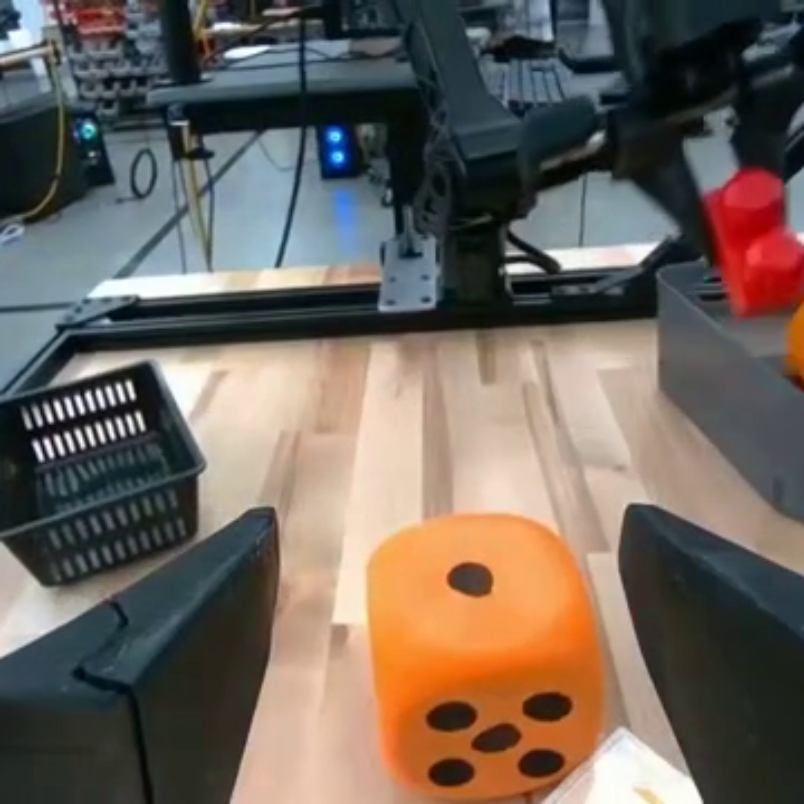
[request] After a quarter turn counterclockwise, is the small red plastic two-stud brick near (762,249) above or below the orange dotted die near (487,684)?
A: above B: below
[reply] A
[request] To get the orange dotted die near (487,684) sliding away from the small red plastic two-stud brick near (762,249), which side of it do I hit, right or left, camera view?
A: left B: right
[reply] B
